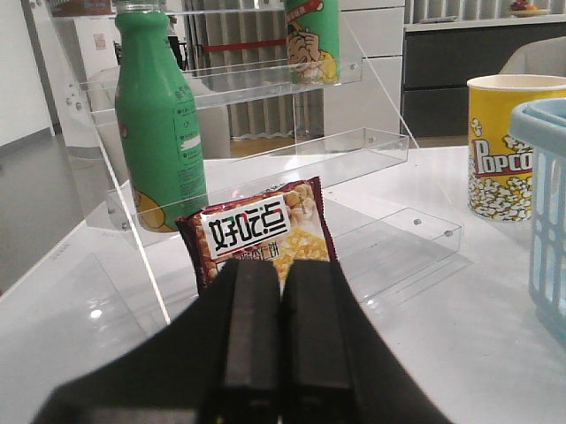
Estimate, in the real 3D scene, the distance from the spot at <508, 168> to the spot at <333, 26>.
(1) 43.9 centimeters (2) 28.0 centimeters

(2) 28.0 centimeters

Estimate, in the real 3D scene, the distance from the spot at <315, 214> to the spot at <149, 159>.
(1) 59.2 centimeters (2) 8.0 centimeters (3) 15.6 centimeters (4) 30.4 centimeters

(3) 15.6 centimeters

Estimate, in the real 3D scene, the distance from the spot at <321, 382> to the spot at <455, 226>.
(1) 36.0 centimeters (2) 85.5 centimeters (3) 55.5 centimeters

(3) 55.5 centimeters

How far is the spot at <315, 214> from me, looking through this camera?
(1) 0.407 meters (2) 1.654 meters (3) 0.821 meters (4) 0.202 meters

(1) 0.407 meters

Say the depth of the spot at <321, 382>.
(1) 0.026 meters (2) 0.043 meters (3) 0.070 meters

(3) 0.070 meters

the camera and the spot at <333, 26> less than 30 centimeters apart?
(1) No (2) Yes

(1) No

